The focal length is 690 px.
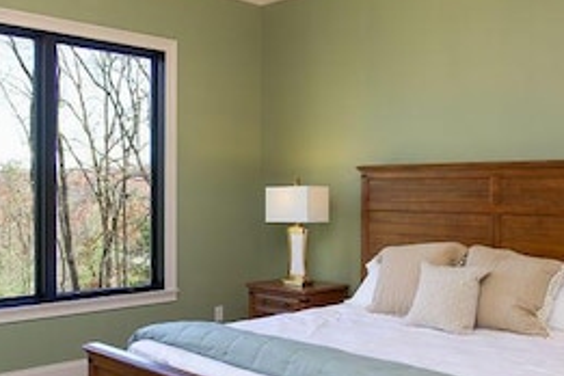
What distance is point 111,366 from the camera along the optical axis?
314 centimetres

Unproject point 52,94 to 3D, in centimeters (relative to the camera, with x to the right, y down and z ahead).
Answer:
(-147, -59, 442)

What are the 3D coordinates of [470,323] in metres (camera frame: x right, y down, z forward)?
(0.91, 0.66, 3.33)

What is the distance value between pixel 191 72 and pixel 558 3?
2512 millimetres

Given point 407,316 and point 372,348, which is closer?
point 372,348

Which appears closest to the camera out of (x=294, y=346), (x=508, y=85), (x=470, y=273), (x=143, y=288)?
(x=294, y=346)

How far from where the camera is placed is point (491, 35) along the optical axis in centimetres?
421

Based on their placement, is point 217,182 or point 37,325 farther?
point 217,182

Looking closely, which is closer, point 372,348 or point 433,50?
point 372,348

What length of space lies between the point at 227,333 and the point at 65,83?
2.31 metres

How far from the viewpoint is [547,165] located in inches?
150

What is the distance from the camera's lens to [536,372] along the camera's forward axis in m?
2.62

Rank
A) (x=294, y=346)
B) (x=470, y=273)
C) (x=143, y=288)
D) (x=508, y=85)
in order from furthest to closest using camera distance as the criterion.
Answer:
(x=143, y=288) → (x=508, y=85) → (x=470, y=273) → (x=294, y=346)

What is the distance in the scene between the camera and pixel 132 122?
486 cm

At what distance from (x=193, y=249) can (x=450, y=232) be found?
1914 millimetres

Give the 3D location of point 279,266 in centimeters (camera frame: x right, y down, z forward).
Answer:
(-2, 65, 555)

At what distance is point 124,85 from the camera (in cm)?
484

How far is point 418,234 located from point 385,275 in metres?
0.57

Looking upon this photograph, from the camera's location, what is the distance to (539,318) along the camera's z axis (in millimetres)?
3327

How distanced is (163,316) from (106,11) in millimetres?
2132

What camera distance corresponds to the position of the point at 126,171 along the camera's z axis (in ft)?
15.8

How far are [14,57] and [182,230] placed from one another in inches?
64.2

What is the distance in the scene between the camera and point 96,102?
467 centimetres
